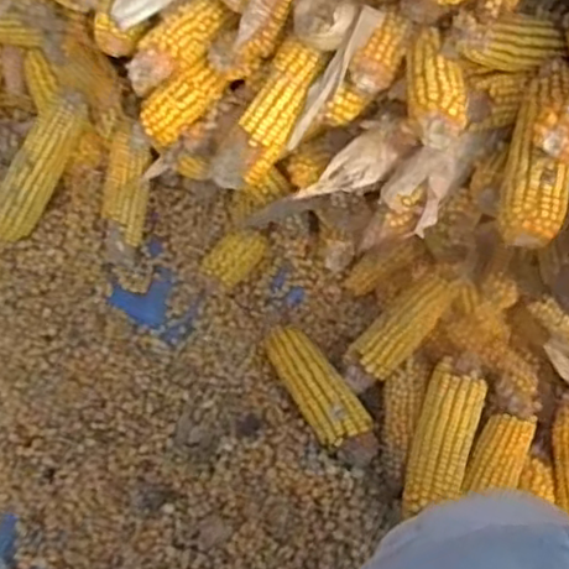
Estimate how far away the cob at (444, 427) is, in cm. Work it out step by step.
Opposite edges: (450, 358), (408, 516)
Real span ≈ 15.7 cm
Span in pixels = sqrt((450 - 408)^2 + (516 - 358)^2) = 163 px
Focal length ≈ 800 px
Depth = focal length * real span / span in pixels = 800 * 15.7 / 163 = 77.1 cm
